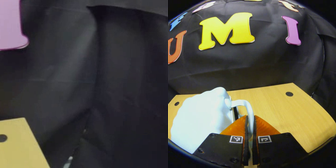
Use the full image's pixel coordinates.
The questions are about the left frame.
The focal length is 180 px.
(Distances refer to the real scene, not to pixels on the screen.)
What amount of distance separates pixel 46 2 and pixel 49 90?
0.50 metres

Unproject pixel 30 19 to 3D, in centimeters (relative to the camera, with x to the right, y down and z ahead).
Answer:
(-20.2, -33.9, 72.5)

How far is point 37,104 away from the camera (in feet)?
2.78

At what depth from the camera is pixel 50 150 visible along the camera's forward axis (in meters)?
0.98

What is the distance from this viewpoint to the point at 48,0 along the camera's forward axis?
0.75 meters

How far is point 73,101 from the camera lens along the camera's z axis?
3.124 feet

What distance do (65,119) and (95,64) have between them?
38.9cm

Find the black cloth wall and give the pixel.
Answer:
[97, 107]

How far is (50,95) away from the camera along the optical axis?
2.854 ft

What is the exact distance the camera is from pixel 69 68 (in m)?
0.88

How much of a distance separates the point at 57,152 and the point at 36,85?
517 mm

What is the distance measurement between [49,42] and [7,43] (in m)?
0.19

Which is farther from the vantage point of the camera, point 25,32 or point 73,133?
point 73,133

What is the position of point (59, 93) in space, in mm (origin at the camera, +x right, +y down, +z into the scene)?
(-125, 54, 896)

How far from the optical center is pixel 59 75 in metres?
0.87

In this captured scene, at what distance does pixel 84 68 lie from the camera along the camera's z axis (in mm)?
930
